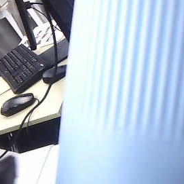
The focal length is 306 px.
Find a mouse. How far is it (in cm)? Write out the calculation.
Pixel: (18, 104)
Edge pixels: (0, 112), (33, 95)
Span in the image = √((33 - 0)² + (112 - 95)²) = 37 px
Physical span ≈ 10.8 cm
Distance = focal length · physical span / span in the image = 306 · 10.8 / 37 = 89.3 cm
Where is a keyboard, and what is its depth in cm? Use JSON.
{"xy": [24, 67], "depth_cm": 107.9}
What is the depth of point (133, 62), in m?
0.09
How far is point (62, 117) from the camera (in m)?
0.10
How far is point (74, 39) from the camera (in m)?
0.10
